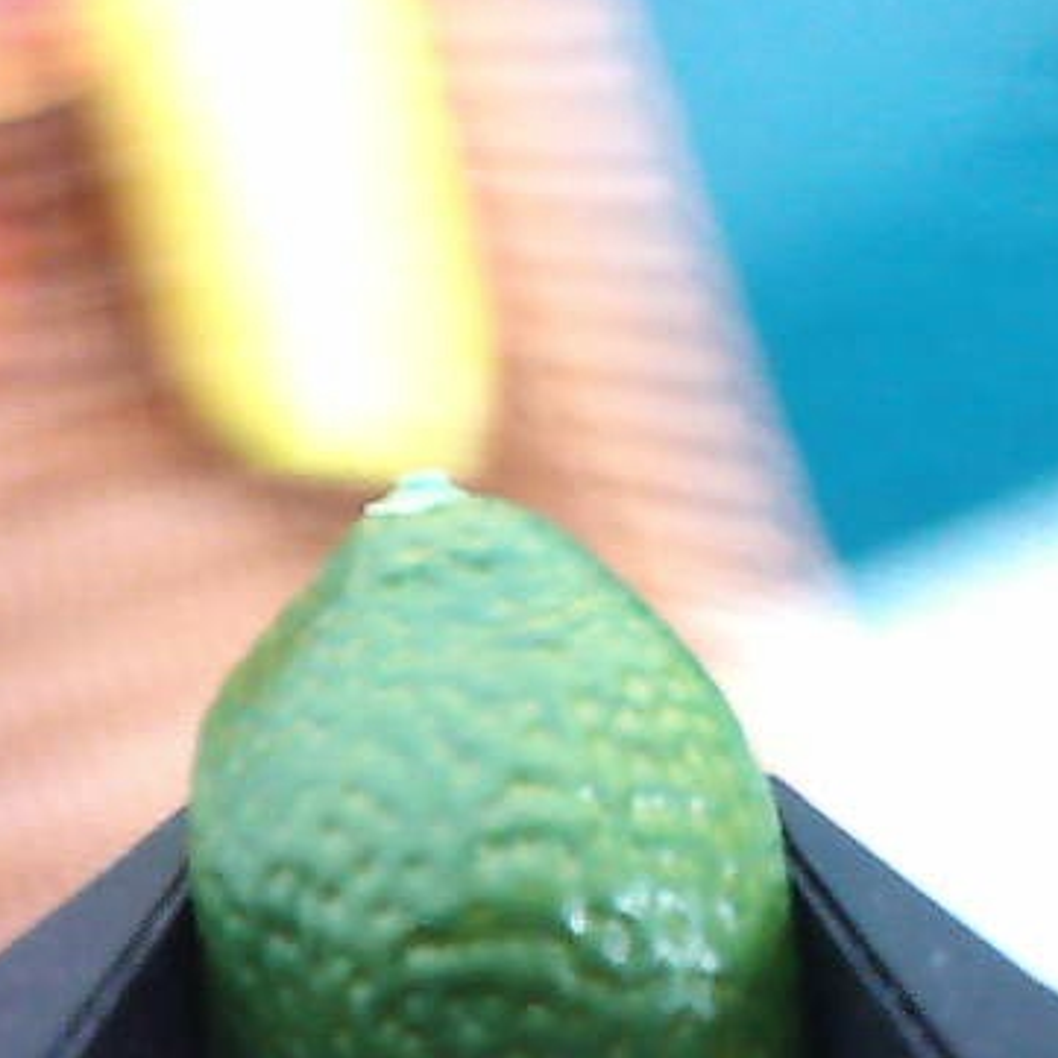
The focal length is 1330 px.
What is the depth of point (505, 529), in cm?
10.6
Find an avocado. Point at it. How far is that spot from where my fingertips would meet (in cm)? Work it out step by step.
Where the fingertips would meet: at (513, 819), depth ≈ 12.3 cm
Avocado: at (487, 866), depth ≈ 8.3 cm
Forward = object depth − fingertip depth = 8.3 − 12.3 = -4.0 cm
Right of the fingertips ≈ -0.2 cm
Down from the fingertips ≈ -0.7 cm
Total distance = √(forward² + right² + down²) = √((-4.0)² + (-0.2)² + (-0.7)²) = 4.1 cm
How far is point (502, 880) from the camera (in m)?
0.083
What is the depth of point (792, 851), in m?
0.105
